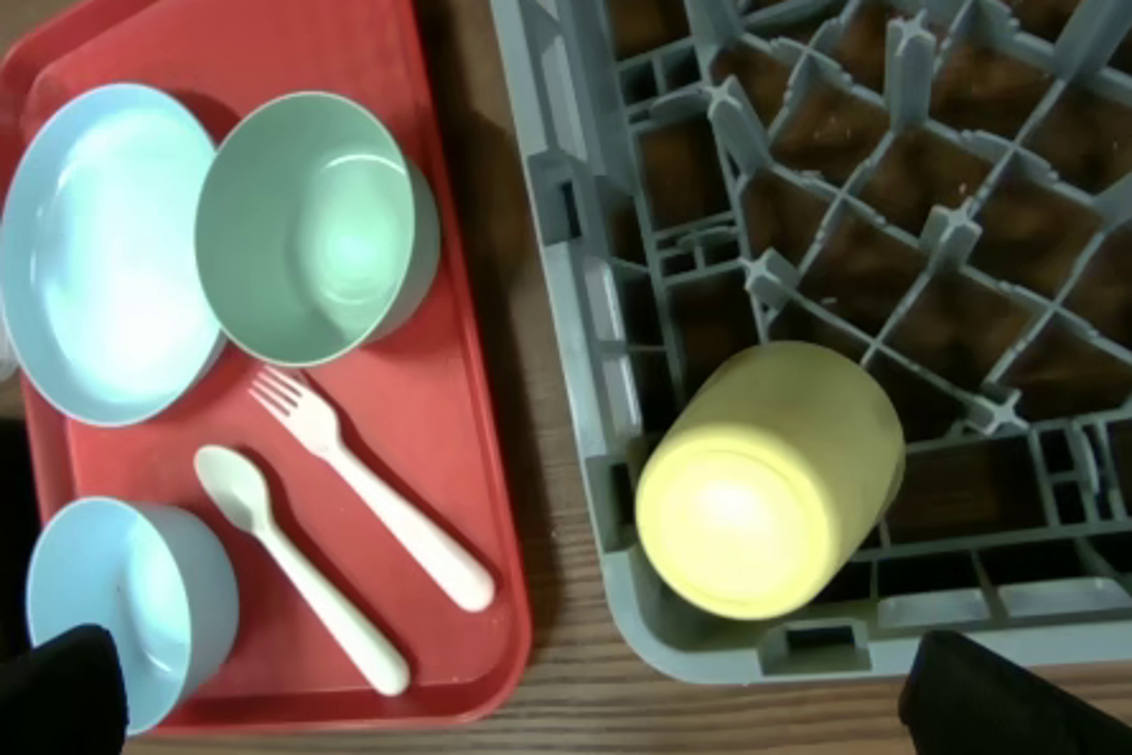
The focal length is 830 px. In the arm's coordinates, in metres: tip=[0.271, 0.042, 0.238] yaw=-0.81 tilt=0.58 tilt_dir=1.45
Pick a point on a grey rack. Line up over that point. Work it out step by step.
Grey rack: pixel (932, 166)
Where the gripper would land: (719, 501)
Error right in the image ≈ 0.058 m
Error up in the image ≈ 0.109 m
Image right, in the arm's axes = (cos(yaw), sin(yaw)) = (cos(-0.81), sin(-0.81)) = (0.689, -0.724)
Image up, in the arm's axes = (-sin(yaw), cos(yaw)) = (0.724, 0.689)
Move = error right * image right + error up * image up = 0.058 * (0.689, -0.724) + 0.109 * (0.724, 0.689) = (0.119, 0.033) m
New position = tip + move = (0.271, 0.042) + (0.119, 0.033) = (0.390, 0.075) m
Length of the move = sqrt(0.119^2 + 0.033^2) = 0.123 m
Already lined up (within 0.02 m)? 0.123 >= 0.02, so no
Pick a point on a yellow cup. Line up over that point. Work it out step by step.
Yellow cup: pixel (766, 476)
Where the gripper would land: (719, 501)
Error right in the image ≈ 0.013 m
Error up in the image ≈ 0.007 m
Image right, in the arm's axes = (cos(yaw), sin(yaw)) = (cos(-0.81), sin(-0.81)) = (0.689, -0.724)
Image up, in the arm's axes = (-sin(yaw), cos(yaw)) = (0.724, 0.689)
Move = error right * image right + error up * image up = 0.013 * (0.689, -0.724) + 0.007 * (0.724, 0.689) = (0.014, -0.005) m
New position = tip + move = (0.271, 0.042) + (0.014, -0.005) = (0.285, 0.037) m
Length of the move = sqrt(0.014^2 + (-0.005)^2) = 0.015 m
Already lined up (within 0.02 m)? 0.015 < 0.02, so yes
